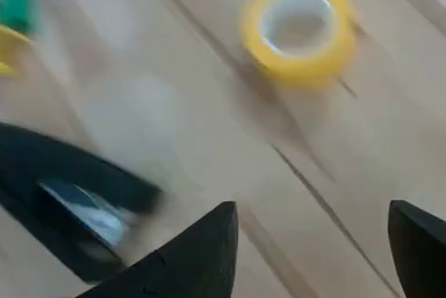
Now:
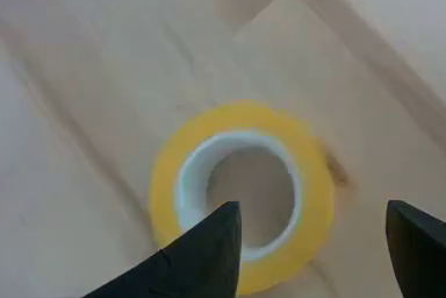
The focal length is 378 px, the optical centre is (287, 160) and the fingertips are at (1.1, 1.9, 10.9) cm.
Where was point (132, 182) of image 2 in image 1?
[220, 35]
